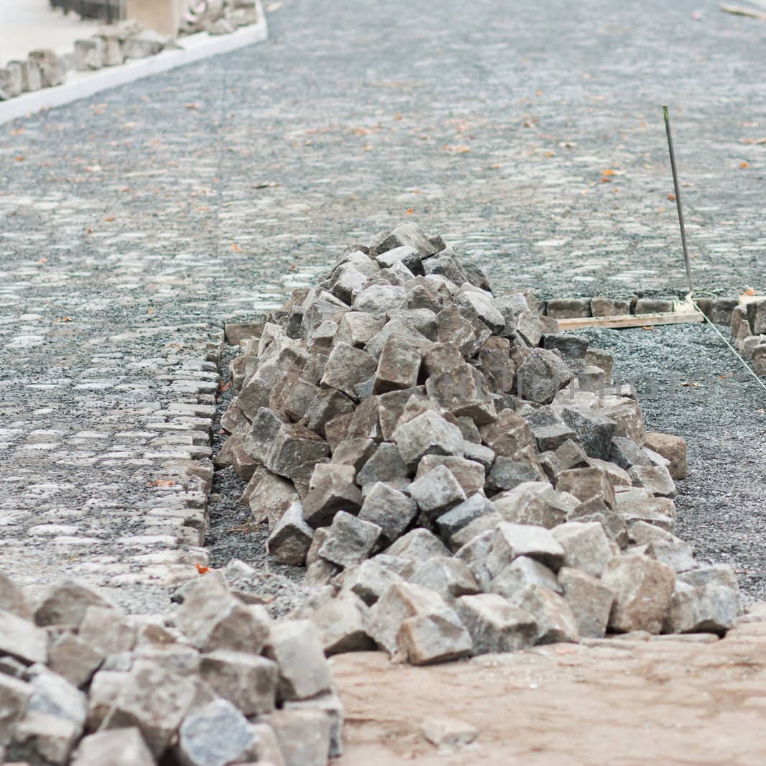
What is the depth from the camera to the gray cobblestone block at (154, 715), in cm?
595.7
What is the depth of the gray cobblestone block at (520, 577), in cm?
835.2
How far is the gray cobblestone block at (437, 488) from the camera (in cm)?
957.8
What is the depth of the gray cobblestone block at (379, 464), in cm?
1026.6
